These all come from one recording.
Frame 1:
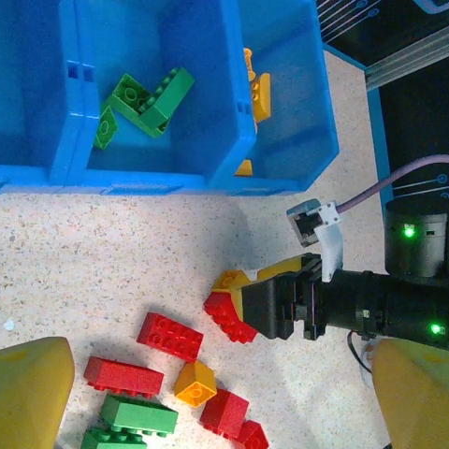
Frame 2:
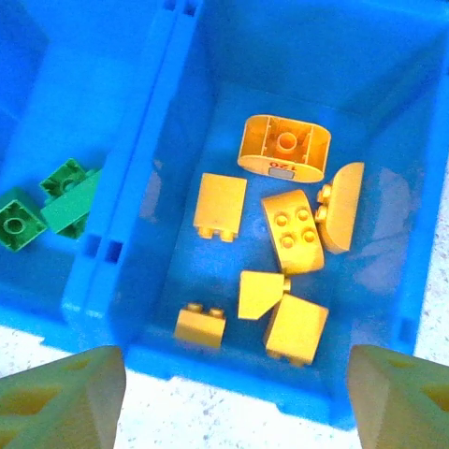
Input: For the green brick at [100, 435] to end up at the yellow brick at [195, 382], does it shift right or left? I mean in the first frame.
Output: right
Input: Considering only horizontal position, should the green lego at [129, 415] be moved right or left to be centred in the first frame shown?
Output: right
